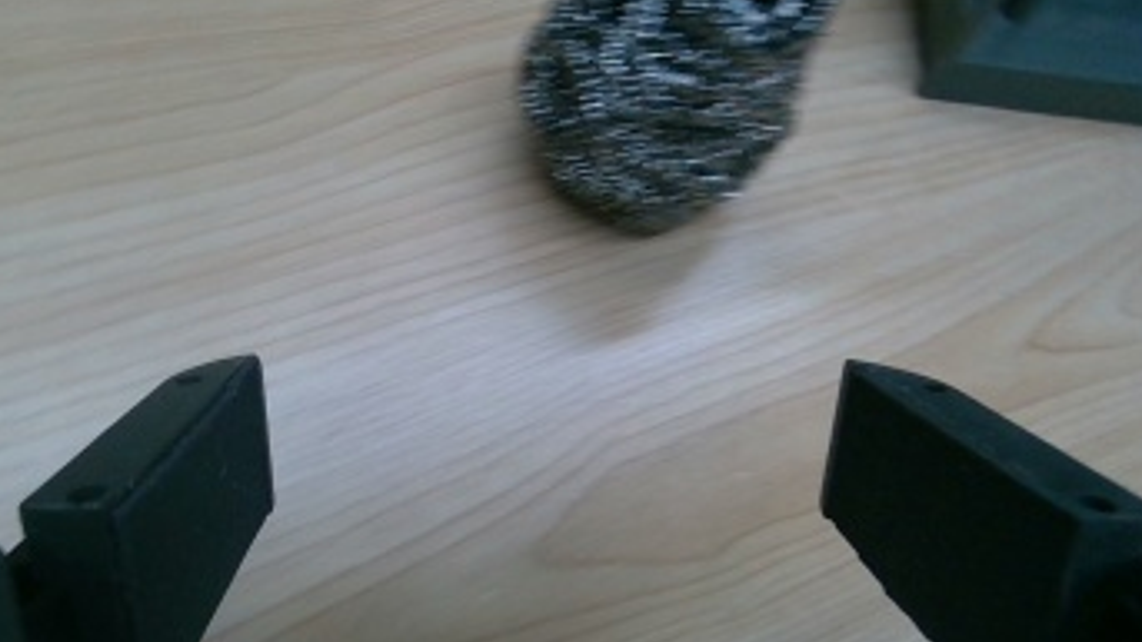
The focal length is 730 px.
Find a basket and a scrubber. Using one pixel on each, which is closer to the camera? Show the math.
Basket: pixel (1057, 38), depth ≈ 19.9 cm
Scrubber: pixel (674, 81), depth ≈ 13.4 cm
Depths: 13.4 < 19.9
Answer: scrubber
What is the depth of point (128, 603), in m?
0.07
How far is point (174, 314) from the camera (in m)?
0.15
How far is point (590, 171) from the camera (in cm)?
15.3
